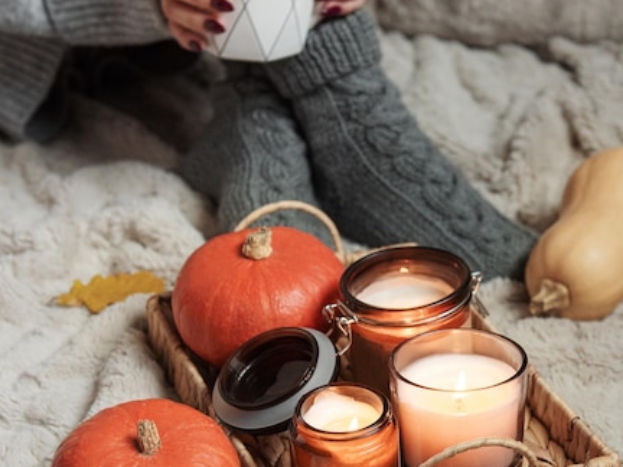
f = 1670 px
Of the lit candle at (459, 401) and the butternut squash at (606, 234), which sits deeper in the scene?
butternut squash
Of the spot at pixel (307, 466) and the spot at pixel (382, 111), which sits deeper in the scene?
spot at pixel (382, 111)
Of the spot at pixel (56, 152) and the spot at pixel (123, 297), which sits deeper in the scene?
spot at pixel (56, 152)
